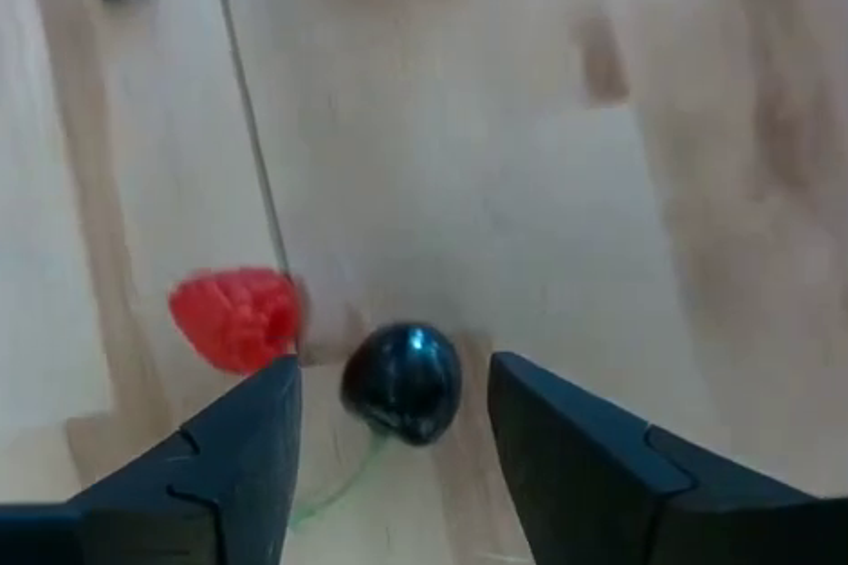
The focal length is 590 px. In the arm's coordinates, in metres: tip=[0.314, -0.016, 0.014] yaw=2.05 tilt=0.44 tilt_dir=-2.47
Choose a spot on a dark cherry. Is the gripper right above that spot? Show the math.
Dark cherry: pixel (403, 383)
Spot straight below the gripper: (407, 386)
Gap right in the picture: about -0.001 m
Gap up in the picture: about 0.000 m
Picture right, in the arm's axes = (cos(yaw), sin(yaw)) = (cos(2.05), sin(2.05)) = (-0.461, 0.887)
Picture up, in the arm's axes = (-sin(yaw), cos(yaw)) = (-0.887, -0.461)
Move = gap right * picture right + gap up * picture up = -0.001 * (-0.461, 0.887) + 0.000 * (-0.887, -0.461) = (0.000, -0.001) m
New position = tip + move = (0.314, -0.016) + (0.000, -0.001) = (0.314, -0.017) m
Length of the move = sqrt(0.000^2 + (-0.001)^2) = 0.001 m
Lined up (within 0.02 m)? 0.001 < 0.02, so yes
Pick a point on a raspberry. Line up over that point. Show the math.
Raspberry: pixel (235, 318)
Spot straight below the gripper: (407, 386)
Gap right in the picture: about -0.035 m
Gap up in the picture: about 0.014 m
Picture right, in the arm's axes = (cos(yaw), sin(yaw)) = (cos(2.05), sin(2.05)) = (-0.461, 0.887)
Picture up, in the arm's axes = (-sin(yaw), cos(yaw)) = (-0.887, -0.461)
Move = gap right * picture right + gap up * picture up = -0.035 * (-0.461, 0.887) + 0.014 * (-0.887, -0.461) = (0.004, -0.037) m
New position = tip + move = (0.314, -0.016) + (0.004, -0.037) = (0.318, -0.053) m
Length of the move = sqrt(0.004^2 + (-0.037)^2) = 0.037 m
Lined up to begin with (within 0.02 m)? 0.037 >= 0.02, so no
